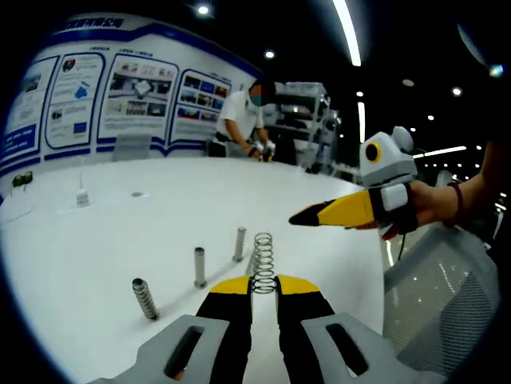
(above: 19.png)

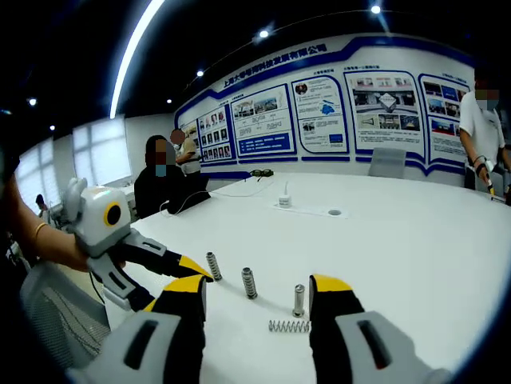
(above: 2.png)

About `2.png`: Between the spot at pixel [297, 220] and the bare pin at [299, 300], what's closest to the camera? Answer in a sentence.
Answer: The bare pin at [299, 300] is closer.
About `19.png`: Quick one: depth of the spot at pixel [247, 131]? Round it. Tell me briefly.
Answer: 1.6 metres, roughly.
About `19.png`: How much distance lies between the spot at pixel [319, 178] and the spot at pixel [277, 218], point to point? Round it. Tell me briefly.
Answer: Roughly 1.0 metres.
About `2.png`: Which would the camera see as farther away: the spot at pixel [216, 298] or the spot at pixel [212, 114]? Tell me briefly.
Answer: Probably the spot at pixel [212, 114].
